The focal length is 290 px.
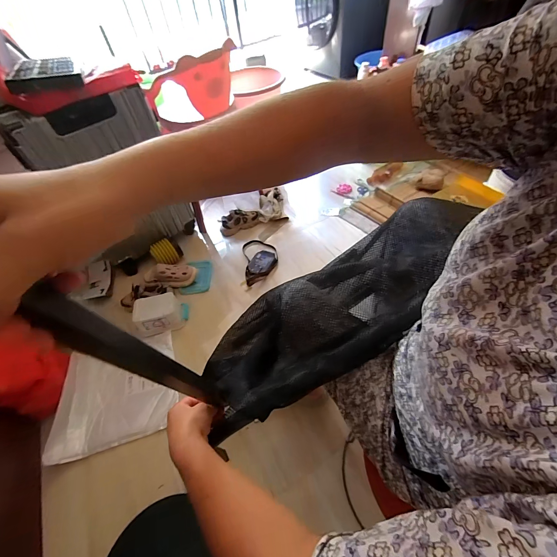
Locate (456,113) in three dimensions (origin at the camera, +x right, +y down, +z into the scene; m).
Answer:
(0.134, -0.124, 0.215)

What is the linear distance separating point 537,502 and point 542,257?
152mm

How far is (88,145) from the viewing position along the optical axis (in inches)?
36.34

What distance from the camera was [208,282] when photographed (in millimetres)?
1213

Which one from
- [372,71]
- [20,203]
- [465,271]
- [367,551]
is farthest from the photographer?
[372,71]

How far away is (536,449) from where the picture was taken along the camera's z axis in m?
0.161

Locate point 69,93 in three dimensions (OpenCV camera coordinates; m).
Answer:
(-0.587, -0.520, 0.801)

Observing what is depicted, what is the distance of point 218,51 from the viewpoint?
35.84 inches

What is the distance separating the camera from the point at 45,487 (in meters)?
0.778

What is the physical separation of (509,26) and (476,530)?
300 millimetres

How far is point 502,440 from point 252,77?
5.787 ft

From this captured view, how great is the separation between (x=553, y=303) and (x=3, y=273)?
0.308 m

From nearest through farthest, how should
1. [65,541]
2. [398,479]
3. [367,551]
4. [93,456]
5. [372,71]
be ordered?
1. [367,551]
2. [398,479]
3. [65,541]
4. [93,456]
5. [372,71]

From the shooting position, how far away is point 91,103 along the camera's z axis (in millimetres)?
879

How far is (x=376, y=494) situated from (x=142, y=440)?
2.240ft

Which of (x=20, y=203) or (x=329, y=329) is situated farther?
(x=329, y=329)

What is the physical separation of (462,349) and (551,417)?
74 millimetres

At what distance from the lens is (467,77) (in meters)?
0.201

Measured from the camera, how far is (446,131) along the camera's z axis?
0.742 ft

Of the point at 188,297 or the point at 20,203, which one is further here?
the point at 188,297

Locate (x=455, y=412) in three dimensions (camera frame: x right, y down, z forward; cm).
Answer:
(13.7, 10.4, 22.1)

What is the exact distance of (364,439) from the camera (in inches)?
17.44

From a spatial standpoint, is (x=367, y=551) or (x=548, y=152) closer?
(x=367, y=551)
